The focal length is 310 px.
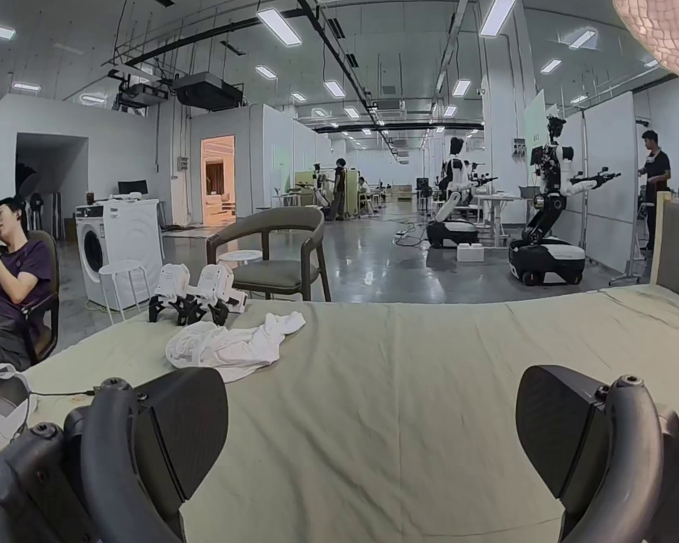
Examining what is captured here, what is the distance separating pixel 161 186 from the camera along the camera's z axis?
260.22 inches

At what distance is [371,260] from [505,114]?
408.9cm

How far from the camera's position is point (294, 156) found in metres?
7.387

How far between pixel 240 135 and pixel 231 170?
92.9cm

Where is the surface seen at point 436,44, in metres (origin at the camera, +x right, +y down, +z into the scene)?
(2.192, -5.265, 5.518)

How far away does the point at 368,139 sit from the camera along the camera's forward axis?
719.9 centimetres

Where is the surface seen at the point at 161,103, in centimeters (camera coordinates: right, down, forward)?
(-466.9, -402.0, 611.2)

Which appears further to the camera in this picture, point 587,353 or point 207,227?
point 207,227

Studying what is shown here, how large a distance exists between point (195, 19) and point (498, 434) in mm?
7553

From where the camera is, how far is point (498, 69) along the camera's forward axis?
4548 millimetres

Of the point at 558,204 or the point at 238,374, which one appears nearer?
the point at 238,374

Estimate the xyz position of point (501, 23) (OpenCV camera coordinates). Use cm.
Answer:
(231.9, -358.3, 298.5)

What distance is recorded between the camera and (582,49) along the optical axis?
4212mm

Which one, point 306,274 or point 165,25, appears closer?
point 306,274

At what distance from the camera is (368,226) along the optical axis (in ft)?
20.700

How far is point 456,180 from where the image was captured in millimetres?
3718

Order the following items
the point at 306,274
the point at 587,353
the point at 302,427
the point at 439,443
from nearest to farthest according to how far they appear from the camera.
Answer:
the point at 439,443 < the point at 302,427 < the point at 587,353 < the point at 306,274

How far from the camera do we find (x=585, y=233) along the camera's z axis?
9.054 ft

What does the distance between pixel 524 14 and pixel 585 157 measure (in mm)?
4387

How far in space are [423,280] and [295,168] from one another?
563.6 cm

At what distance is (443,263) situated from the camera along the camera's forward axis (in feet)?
11.002

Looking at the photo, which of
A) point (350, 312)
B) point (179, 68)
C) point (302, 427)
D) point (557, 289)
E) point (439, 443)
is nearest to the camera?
point (439, 443)

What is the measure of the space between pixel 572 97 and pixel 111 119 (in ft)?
36.917
